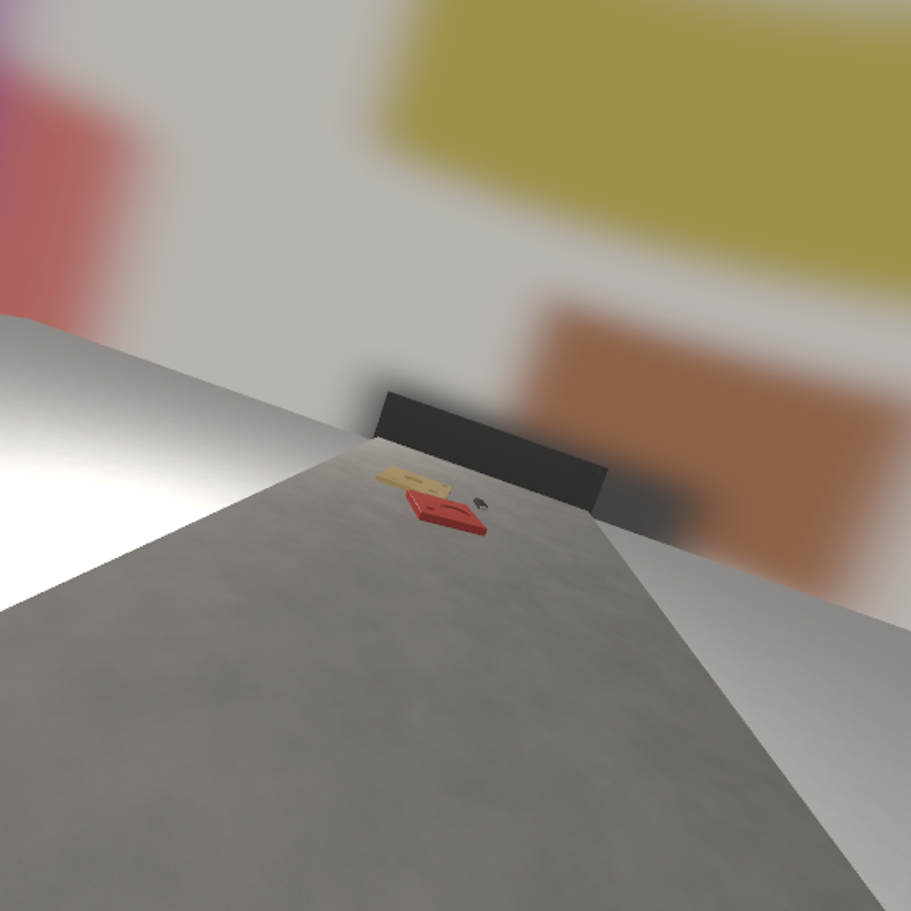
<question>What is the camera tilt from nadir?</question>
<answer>Approximately 82°</answer>
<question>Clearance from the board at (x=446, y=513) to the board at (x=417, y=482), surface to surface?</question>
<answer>Approximately 10 mm</answer>
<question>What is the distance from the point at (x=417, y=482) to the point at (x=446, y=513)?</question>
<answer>Approximately 187 mm</answer>
